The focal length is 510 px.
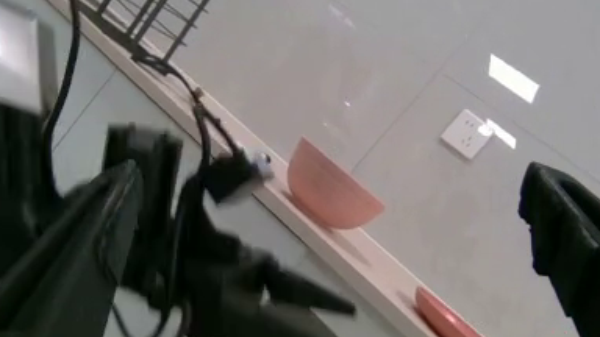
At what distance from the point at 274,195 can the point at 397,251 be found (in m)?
0.613

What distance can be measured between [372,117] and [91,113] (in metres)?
0.661

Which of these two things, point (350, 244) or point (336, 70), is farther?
point (336, 70)

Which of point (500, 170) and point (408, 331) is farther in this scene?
point (500, 170)

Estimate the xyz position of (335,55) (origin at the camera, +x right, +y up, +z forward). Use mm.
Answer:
(86, 275, 1261)

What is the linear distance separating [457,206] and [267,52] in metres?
0.617

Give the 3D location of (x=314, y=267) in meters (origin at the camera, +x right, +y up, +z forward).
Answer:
(0.017, -0.113, 0.574)

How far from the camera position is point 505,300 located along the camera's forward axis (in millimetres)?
1038

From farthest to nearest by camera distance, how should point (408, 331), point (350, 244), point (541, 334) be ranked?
point (541, 334)
point (350, 244)
point (408, 331)

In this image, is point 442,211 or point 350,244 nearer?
point 350,244

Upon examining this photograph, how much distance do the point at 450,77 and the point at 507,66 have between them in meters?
0.118

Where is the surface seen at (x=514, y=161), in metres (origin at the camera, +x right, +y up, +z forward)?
(0.450, 0.014, 1.071)

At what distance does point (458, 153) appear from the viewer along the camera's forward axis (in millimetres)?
1117

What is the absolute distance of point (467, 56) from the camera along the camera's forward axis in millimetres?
1142

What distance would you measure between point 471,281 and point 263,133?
1.992ft

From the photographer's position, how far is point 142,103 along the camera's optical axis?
0.706m

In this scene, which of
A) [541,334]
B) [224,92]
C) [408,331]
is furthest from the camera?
[224,92]

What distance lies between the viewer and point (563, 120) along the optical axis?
1.049 meters

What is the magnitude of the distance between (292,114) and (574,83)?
625mm

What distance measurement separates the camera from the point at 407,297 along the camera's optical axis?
63.7cm

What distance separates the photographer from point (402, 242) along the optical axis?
1.133m

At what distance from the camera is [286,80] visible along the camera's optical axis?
4.271ft

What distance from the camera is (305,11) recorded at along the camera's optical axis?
1312mm
